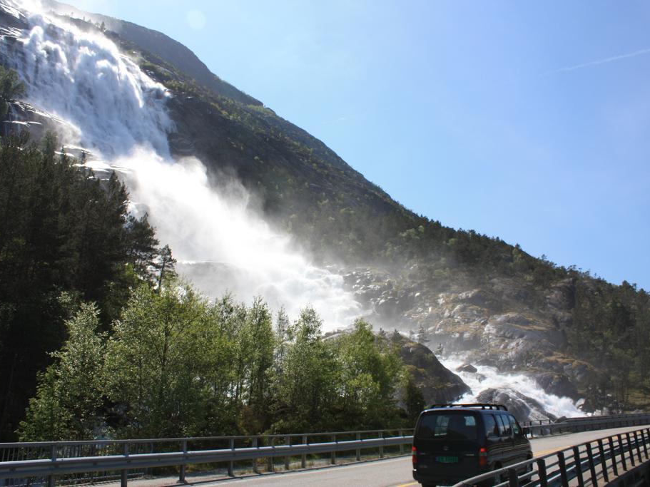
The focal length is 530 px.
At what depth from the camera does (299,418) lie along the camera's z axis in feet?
137

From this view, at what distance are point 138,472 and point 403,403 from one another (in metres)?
46.7

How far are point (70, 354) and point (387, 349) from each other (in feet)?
120

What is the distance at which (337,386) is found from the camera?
45.6m

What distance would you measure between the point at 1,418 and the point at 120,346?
14.4 m

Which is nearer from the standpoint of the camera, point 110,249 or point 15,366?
point 15,366

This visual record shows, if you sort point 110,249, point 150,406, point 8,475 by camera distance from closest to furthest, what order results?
point 8,475, point 150,406, point 110,249

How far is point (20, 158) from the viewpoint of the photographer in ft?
159

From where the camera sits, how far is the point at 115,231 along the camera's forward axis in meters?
55.0

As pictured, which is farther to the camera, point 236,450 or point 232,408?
point 232,408

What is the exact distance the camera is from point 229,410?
34.3m

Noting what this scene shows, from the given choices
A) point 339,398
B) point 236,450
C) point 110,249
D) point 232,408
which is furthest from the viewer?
point 110,249

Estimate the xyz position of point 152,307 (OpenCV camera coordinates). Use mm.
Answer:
(-11101, 4130, 33658)

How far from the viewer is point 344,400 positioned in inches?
1772

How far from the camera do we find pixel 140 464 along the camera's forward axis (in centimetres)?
1535

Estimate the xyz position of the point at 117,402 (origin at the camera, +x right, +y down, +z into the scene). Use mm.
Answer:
(-13483, 10333, 33932)

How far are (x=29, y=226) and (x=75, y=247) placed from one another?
5.83 m

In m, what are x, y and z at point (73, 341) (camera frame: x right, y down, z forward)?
(-16.83, 6.55, 34.93)

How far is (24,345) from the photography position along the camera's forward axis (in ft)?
130

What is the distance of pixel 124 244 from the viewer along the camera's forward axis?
199 feet

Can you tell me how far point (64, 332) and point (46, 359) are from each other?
2366mm

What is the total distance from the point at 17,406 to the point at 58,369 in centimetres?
920

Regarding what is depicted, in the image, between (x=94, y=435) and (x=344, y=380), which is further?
(x=344, y=380)
